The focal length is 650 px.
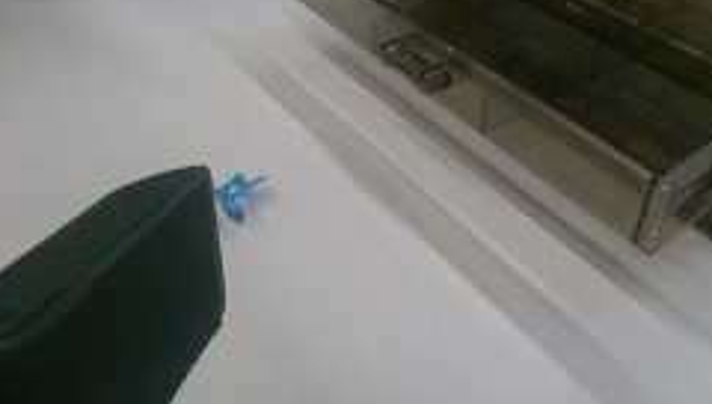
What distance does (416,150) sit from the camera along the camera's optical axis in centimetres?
28.7

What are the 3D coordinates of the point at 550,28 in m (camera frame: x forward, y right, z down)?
(0.273, 0.087, -0.077)

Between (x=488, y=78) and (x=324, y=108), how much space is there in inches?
4.26

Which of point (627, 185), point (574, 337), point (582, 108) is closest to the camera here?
point (627, 185)

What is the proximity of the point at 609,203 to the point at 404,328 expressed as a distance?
3.05 inches

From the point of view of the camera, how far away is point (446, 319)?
217mm

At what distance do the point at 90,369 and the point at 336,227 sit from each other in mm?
183

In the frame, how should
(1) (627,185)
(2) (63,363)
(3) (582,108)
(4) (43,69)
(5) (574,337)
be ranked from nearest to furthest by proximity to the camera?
(2) (63,363) < (1) (627,185) < (5) (574,337) < (3) (582,108) < (4) (43,69)

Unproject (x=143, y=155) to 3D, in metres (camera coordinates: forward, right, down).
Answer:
(0.283, -0.086, -0.020)

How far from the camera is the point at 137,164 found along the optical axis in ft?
0.912

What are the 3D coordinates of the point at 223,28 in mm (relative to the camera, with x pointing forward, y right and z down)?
(372, -73, -98)

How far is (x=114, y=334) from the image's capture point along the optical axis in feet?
0.234

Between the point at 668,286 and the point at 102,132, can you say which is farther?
the point at 102,132

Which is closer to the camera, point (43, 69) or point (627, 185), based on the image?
point (627, 185)

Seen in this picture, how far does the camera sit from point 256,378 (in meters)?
0.202

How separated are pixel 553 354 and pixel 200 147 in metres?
0.170

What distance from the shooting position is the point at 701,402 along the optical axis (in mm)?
190

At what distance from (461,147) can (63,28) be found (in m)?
0.228

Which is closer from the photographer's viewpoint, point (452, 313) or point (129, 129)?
point (452, 313)

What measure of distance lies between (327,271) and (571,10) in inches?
5.83

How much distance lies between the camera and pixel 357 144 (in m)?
0.291

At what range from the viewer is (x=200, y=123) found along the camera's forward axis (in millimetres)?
301

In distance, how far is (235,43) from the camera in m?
0.360
